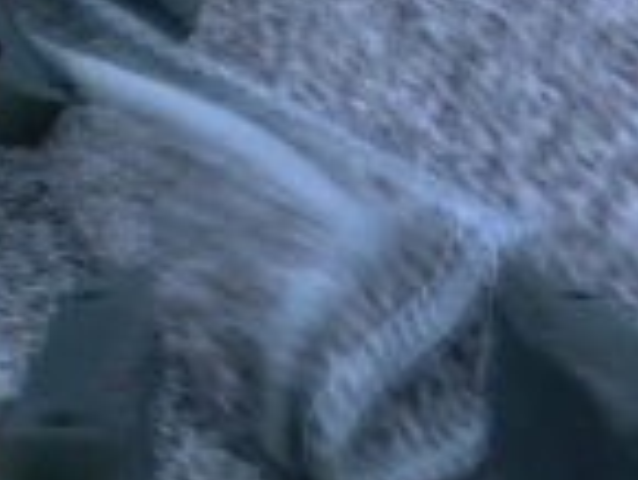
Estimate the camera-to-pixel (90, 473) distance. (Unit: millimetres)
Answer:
73 mm.
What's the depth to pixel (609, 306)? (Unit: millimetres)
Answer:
89 mm.
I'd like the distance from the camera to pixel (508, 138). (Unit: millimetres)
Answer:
145 mm.
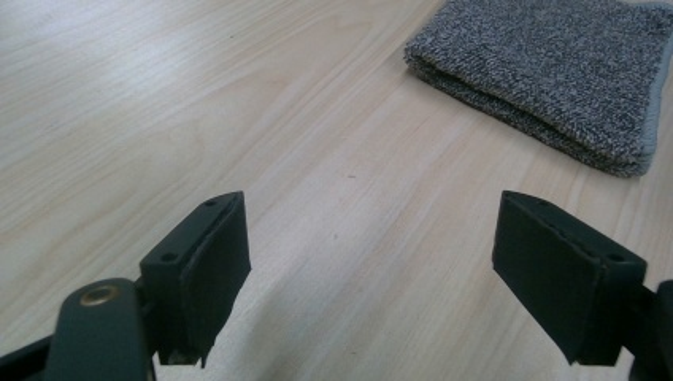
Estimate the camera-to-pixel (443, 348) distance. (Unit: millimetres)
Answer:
127 mm.
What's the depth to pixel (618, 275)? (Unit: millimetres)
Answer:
63 mm.
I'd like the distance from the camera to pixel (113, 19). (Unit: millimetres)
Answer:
210 mm.
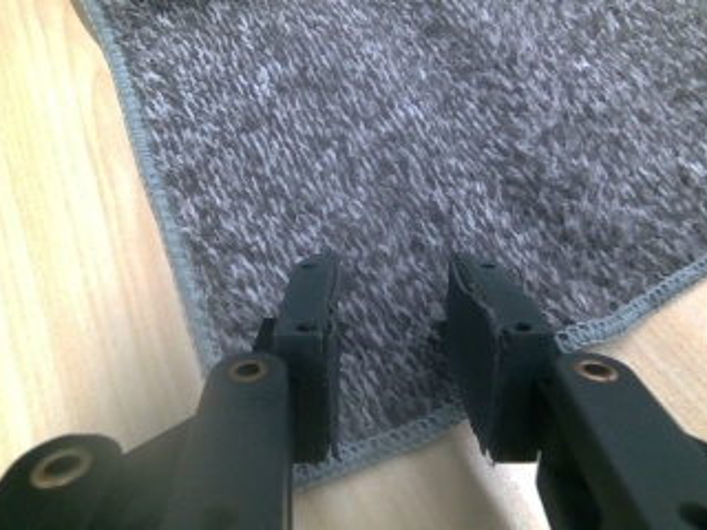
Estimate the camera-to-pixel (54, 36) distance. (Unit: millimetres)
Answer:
162 mm.
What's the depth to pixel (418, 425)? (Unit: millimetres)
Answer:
92 mm.
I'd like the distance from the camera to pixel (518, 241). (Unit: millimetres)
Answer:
115 mm.
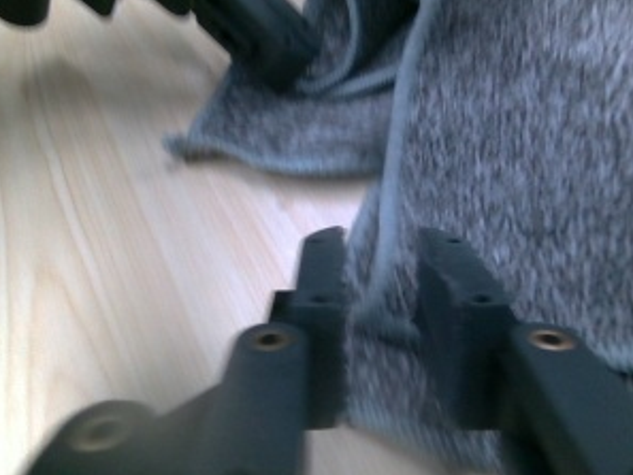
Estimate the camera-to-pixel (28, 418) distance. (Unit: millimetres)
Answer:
128 mm.
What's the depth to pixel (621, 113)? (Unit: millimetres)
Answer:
127 mm.
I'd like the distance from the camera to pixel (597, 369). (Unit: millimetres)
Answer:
60 mm.
